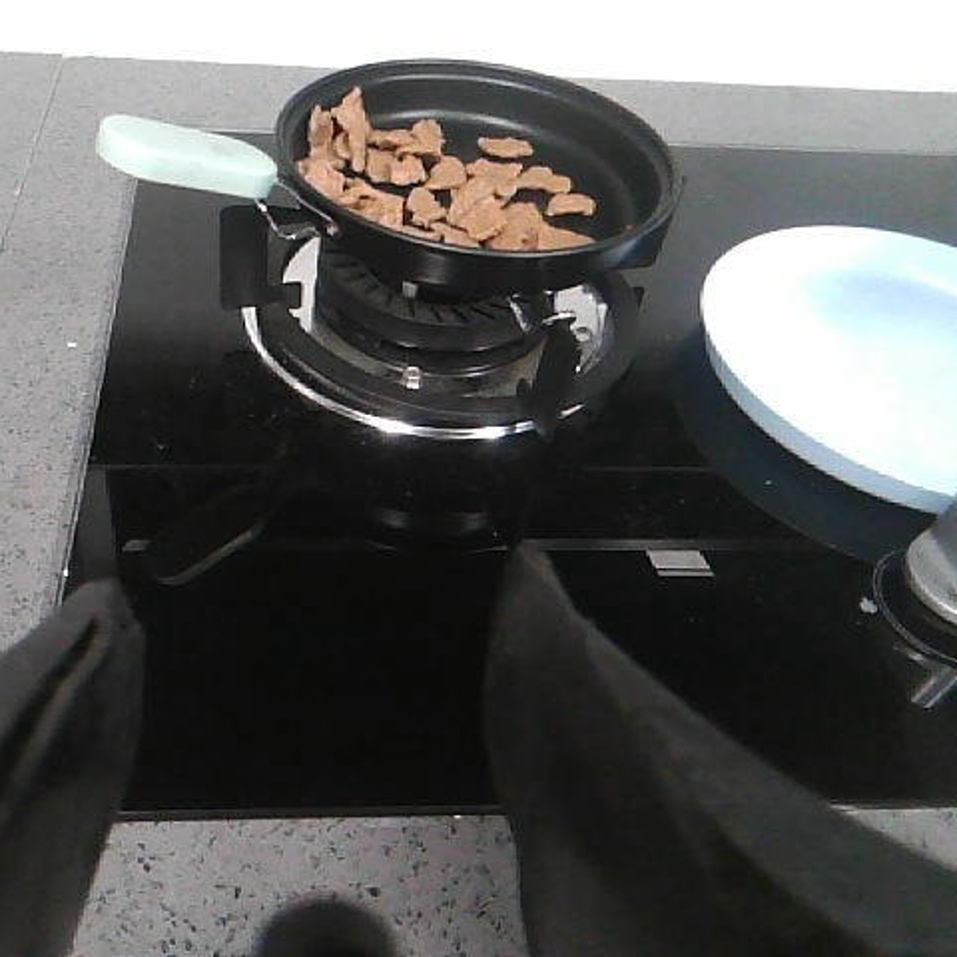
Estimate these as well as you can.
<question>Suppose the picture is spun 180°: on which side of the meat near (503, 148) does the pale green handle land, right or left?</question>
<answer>Right</answer>
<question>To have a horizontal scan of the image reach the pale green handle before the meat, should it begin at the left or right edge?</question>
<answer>Left</answer>
